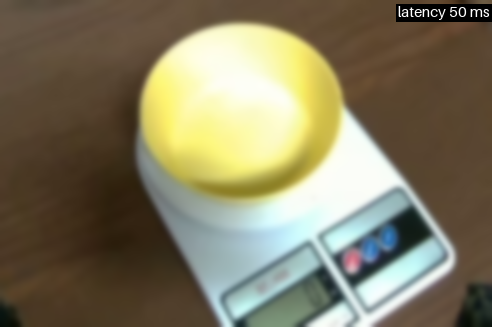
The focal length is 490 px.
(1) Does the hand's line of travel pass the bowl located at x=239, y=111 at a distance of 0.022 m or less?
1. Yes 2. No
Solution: 2
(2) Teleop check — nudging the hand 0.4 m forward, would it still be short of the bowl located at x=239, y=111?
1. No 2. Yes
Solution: 1
